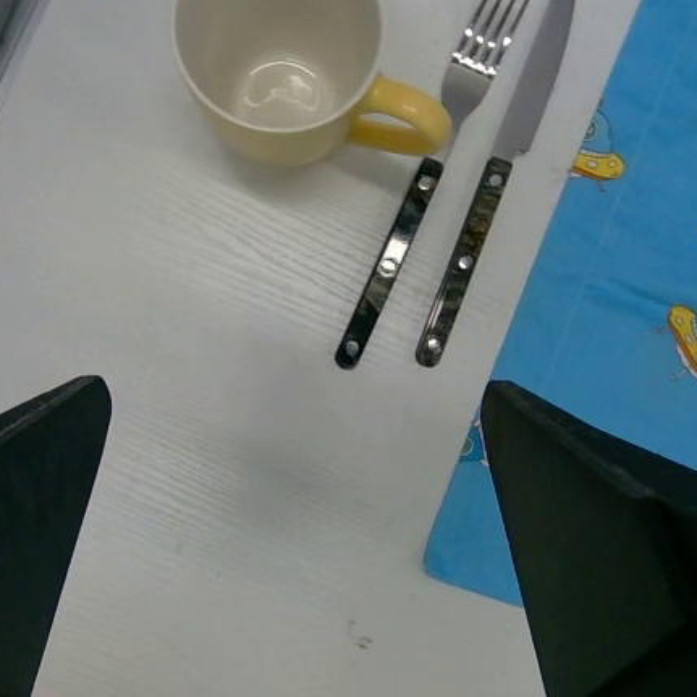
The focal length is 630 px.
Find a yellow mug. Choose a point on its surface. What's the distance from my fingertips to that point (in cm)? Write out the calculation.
Where the fingertips would meet: pixel (295, 390), depth ≈ 14.9 cm
Yellow mug: pixel (277, 8), depth ≈ 28.1 cm
Forward = object depth - fingertip depth = 28.1 - 14.9 = 13.2 cm
Right of the fingertips ≈ -1.3 cm
Down from the fingertips ≈ -15.6 cm
Straight-line distance = sqrt(forward^2 + right^2 + down^2) = sqrt(13.2^2 + (-1.3)^2 + (-15.6)^2) = 20.5 cm
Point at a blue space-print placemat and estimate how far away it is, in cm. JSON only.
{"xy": [678, 316], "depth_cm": 34.0}
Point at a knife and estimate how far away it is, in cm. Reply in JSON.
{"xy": [531, 94], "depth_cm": 33.5}
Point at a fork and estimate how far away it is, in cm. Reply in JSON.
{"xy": [484, 41], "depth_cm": 33.5}
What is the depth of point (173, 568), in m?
0.329
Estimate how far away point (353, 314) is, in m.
0.327
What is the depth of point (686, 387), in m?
0.338
